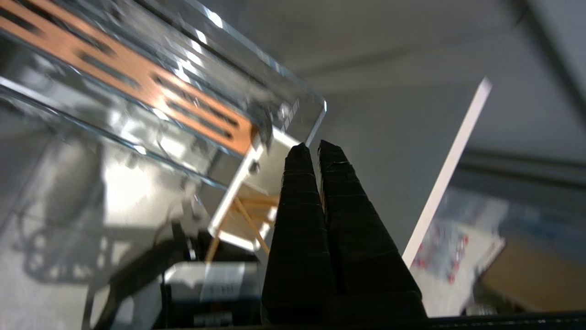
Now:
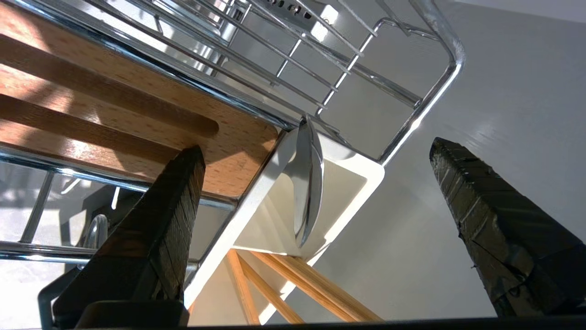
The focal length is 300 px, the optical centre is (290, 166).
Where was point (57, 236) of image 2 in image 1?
[80, 314]
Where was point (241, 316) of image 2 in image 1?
[249, 229]
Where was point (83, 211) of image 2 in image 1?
[108, 288]
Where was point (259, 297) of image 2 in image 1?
[258, 220]
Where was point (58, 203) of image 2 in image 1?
[89, 279]
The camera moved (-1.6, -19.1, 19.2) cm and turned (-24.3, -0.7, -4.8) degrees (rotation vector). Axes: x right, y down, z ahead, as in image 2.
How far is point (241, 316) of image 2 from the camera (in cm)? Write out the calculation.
In image 1: (249, 229)
Lens distortion: small
Corrected for the turn = (249, 229) rotated by (24.3, 0.7, 4.8) degrees = (253, 96)
Shift in y = 96 - 316 = -220 px
Pixels from centre = 96 - 166 = -70 px
Depth = (focal length × move down - pixels from centre × move ahead) / shift = (300 × (-19.1) - (-70) × 19.2) / (-220) = (-5730 - (-1344)) / (-220) = -4386 / (-220) = 19.9 cm
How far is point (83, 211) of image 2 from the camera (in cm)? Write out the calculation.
In image 1: (108, 288)
Lens distortion: small
Corrected for the turn = (108, 288) rotated by (24.3, 0.7, 4.8) degrees = (121, 140)
Shift in y = 140 - 211 = -71 px
Pixels from centre = 140 - 166 = -26 px
Depth = (focal length × move down - pixels from centre × move ahead) / shift = (300 × (-19.1) - (-26) × 19.2) / (-71) = (-5730 - (-499.2)) / (-71) = -5230.8 / (-71) = 73.7 cm
